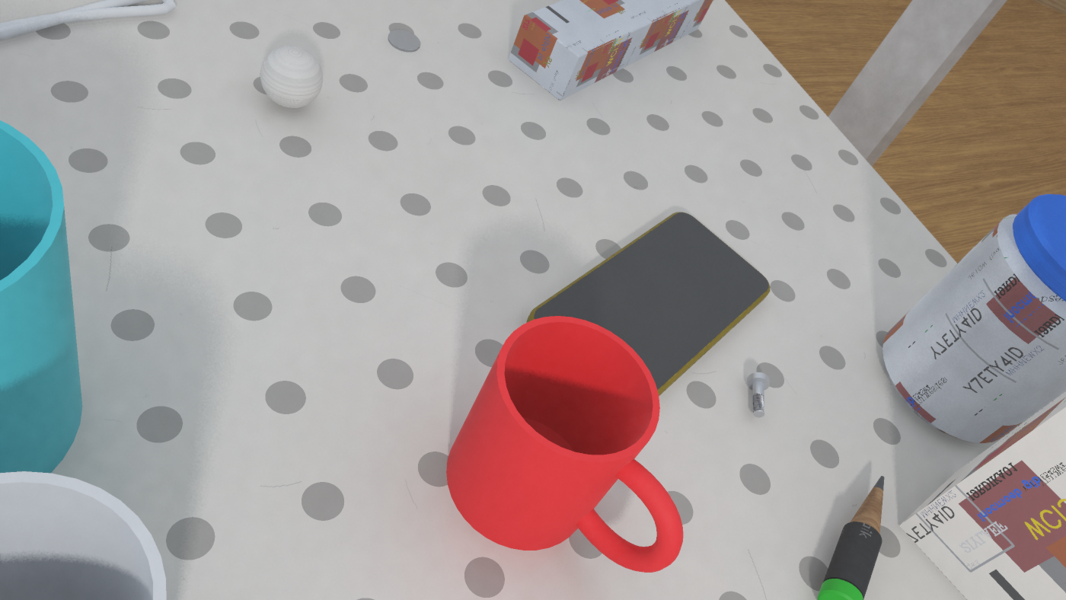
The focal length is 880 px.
Let me check the distance from the coin at <403, 40> to the mug at <574, 413>.
297 mm
Let me check the distance from the bolt at <758, 389> to the marker at <856, 551>.
95 mm
Let me check the distance from the surface at <960, 467> to the surface at <1063, 595>.
104 mm
Let me check the distance from the surface at <988, 201> to the surface at <1006, 440>.
1958 mm
